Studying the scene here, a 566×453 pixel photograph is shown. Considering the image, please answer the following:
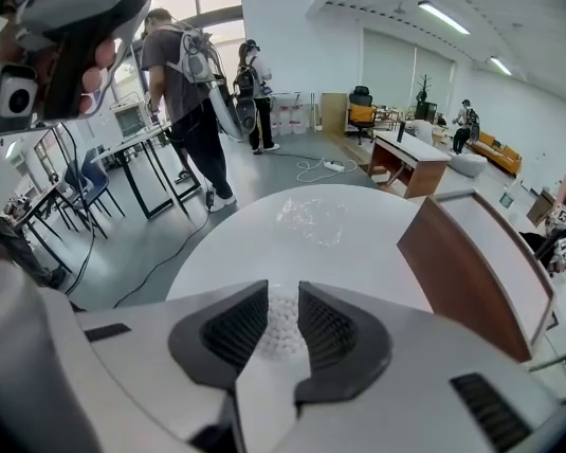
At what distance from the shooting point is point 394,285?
0.190 m

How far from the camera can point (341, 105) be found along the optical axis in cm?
290.5

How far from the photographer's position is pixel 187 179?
188.3cm

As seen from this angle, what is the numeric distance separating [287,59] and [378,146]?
9.188ft

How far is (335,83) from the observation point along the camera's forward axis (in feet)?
8.404

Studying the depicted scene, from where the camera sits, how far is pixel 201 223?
135.1 cm

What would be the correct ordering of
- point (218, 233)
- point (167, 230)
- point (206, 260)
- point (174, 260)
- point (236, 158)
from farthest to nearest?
point (236, 158) → point (167, 230) → point (174, 260) → point (218, 233) → point (206, 260)

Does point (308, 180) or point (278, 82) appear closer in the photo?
point (308, 180)

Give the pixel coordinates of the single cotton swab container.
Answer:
(281,328)

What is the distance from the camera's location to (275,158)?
213.4 centimetres

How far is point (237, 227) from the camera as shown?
277 millimetres

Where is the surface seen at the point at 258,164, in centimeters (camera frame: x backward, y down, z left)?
(-204.5, -83.7, 33.5)

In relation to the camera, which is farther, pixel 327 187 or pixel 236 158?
pixel 236 158

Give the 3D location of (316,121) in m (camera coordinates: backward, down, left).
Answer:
(-3.128, -2.396, -0.783)

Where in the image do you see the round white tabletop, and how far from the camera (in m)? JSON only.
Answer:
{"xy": [372, 247], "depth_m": 0.231}

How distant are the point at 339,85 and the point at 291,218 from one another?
403.2 cm

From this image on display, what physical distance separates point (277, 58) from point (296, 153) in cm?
225.4

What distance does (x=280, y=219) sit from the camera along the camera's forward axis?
0.283m

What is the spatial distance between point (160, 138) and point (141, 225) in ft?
10.502
